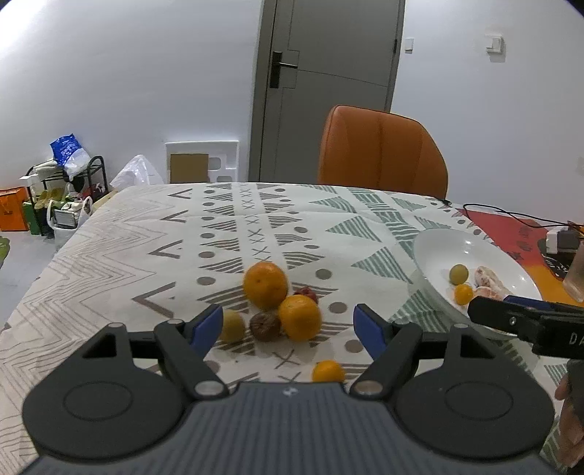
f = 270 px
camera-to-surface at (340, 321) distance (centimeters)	25.0
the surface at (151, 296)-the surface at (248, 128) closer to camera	surface at (151, 296)
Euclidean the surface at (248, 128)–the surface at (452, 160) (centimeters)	117.6
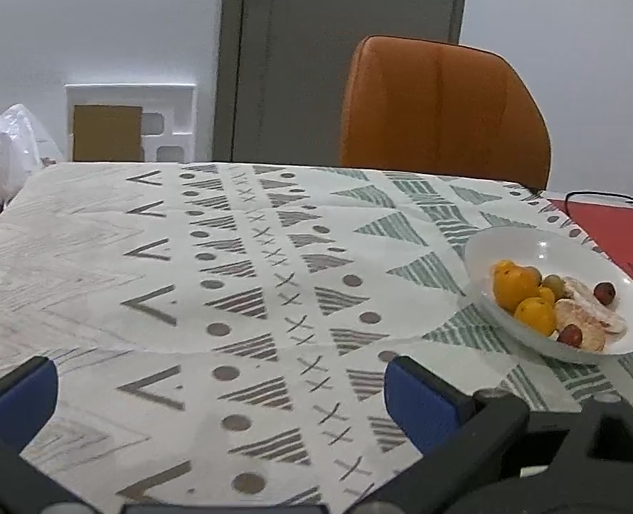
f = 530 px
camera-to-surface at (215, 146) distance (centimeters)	188.5
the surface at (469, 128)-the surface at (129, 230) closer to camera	surface at (129, 230)
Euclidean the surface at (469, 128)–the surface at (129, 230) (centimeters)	75.8
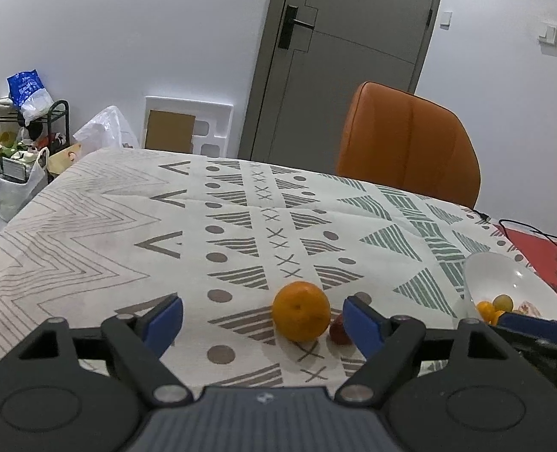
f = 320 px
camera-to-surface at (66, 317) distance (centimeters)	18.0
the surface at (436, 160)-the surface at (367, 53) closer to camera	surface at (436, 160)
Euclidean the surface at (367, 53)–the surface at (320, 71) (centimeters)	28.6
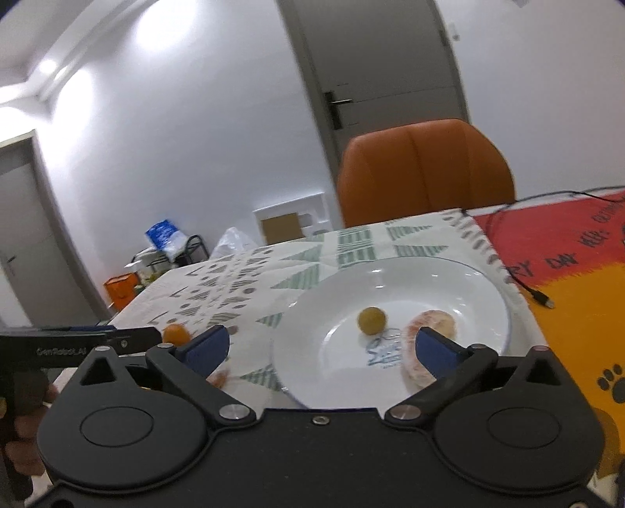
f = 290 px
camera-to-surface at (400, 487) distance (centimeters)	3.6
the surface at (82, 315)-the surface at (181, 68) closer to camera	surface at (181, 68)
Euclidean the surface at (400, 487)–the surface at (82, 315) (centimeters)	316.7
